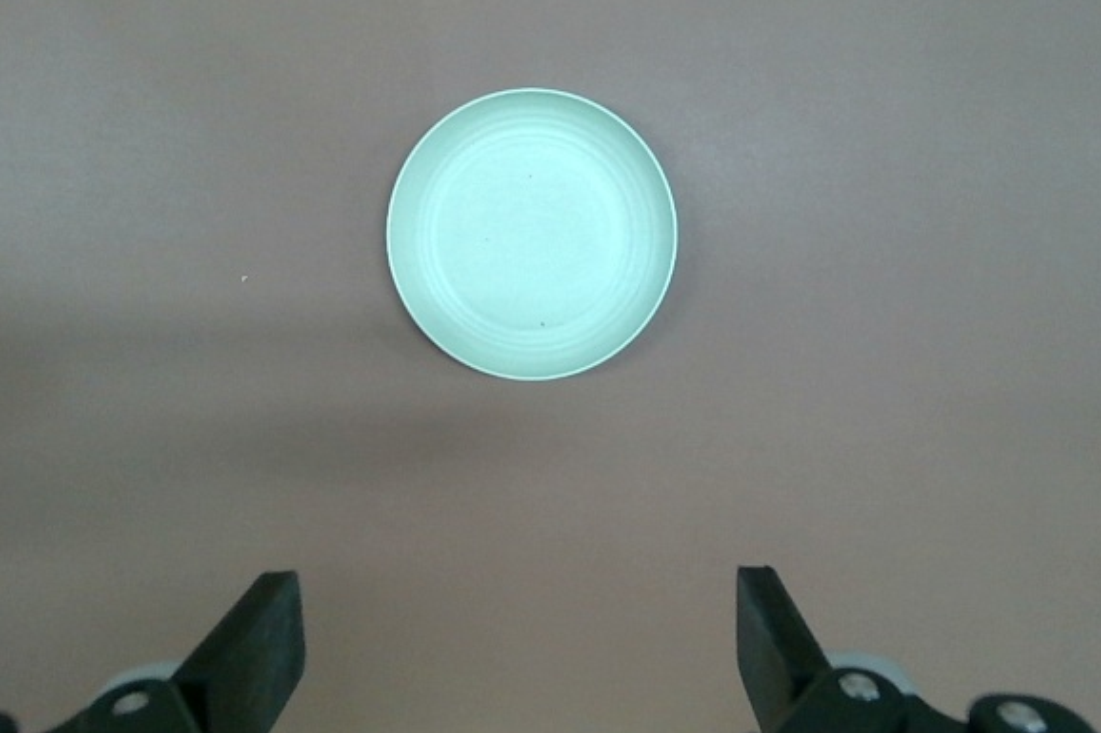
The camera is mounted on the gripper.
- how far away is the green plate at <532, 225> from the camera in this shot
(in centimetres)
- 58.6 cm
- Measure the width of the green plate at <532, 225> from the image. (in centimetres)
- 22.3 cm
